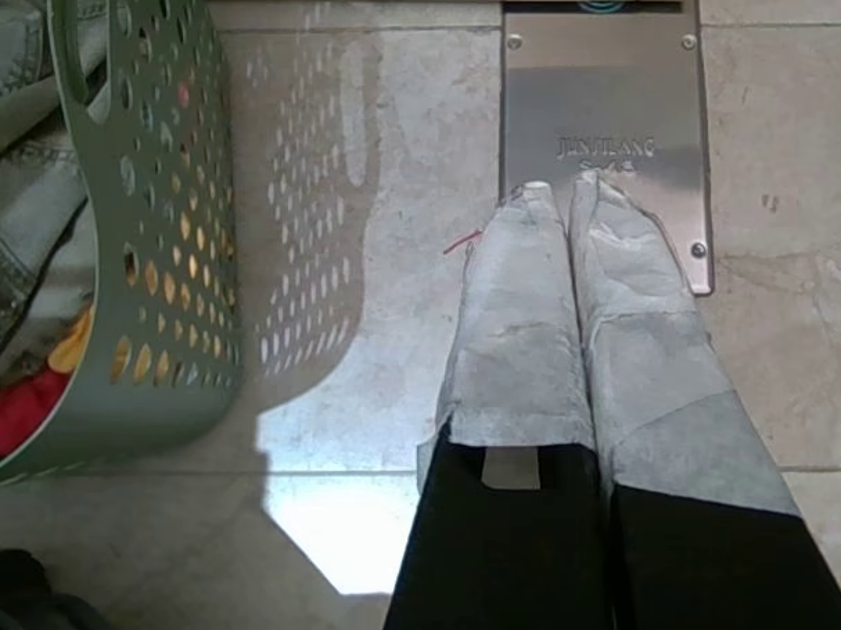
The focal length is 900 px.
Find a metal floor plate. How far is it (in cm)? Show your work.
Position in the image: (606, 90)
Endpoints: (498, 150), (706, 145)
Size in pixels = √((706 - 498)² + (150 - 145)²) = 208 px
Actual size ≈ 15.5 cm
Depth = focal length · actual size / size in pixels = 900 · 15.5 / 208 = 67.1 cm
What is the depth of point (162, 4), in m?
0.484
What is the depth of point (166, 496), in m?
0.627
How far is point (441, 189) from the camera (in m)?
0.671
